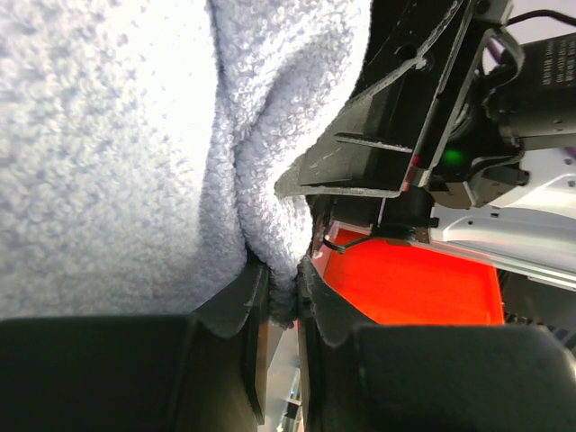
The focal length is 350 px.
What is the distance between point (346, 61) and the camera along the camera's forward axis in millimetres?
106

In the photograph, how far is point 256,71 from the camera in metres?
0.104

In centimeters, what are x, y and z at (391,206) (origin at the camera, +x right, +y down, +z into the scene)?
(13.6, -1.7, 46.9)

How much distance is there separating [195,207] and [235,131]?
2.9 centimetres

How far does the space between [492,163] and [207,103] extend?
0.231m

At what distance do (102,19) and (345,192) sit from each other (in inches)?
4.35

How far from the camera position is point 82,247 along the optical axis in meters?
0.087

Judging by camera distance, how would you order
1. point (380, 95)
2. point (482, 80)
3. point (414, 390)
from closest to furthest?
1. point (414, 390)
2. point (380, 95)
3. point (482, 80)

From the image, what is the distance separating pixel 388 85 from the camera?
15.4 centimetres

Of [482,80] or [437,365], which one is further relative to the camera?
[482,80]

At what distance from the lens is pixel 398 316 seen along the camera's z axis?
0.759m

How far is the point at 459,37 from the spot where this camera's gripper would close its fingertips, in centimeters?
12.4

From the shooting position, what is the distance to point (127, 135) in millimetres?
89

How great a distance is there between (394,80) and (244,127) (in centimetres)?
8.0

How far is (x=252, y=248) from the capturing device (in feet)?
0.452

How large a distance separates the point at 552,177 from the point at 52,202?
32.8cm

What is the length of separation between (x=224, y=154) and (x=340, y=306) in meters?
0.063

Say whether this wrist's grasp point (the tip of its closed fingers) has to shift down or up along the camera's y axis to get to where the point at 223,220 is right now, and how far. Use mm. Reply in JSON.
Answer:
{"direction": "up", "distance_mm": 19}

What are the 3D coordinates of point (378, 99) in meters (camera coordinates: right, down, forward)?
(0.039, -0.053, 0.154)

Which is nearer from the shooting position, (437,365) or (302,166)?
(437,365)

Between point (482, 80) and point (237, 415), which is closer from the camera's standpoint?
point (237, 415)

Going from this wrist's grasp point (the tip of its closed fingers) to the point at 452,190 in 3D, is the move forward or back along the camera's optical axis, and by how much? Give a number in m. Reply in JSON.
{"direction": "forward", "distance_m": 0.132}

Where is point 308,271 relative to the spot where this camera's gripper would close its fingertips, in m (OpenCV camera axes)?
(0.008, -0.001, -0.029)

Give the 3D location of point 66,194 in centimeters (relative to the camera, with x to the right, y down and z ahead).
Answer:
(-5.1, -0.6, 7.9)

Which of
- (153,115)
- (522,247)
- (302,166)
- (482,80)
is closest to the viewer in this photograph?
(153,115)

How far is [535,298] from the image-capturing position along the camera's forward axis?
1.518 m

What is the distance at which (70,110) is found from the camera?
2.94 inches
